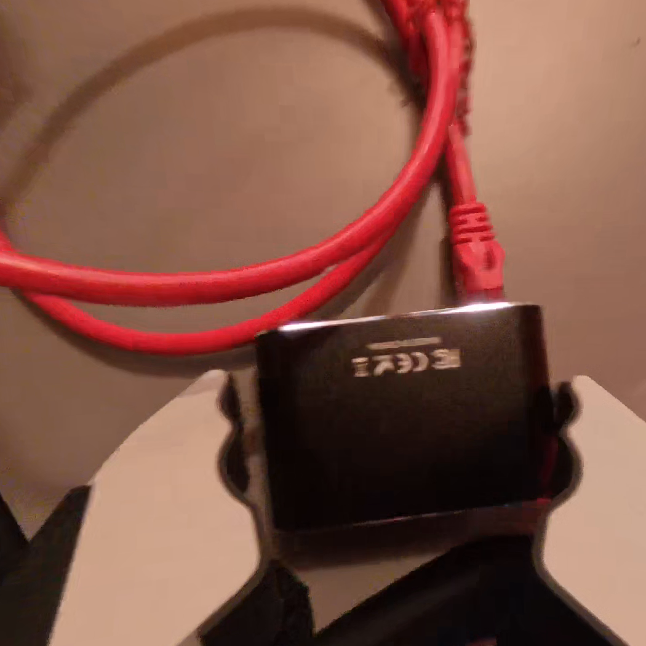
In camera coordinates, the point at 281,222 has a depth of 15 cm.
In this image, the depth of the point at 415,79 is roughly 16 cm.
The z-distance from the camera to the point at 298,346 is 13 cm.
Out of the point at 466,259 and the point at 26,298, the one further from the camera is the point at 26,298.
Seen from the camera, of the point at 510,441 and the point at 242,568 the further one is the point at 510,441.
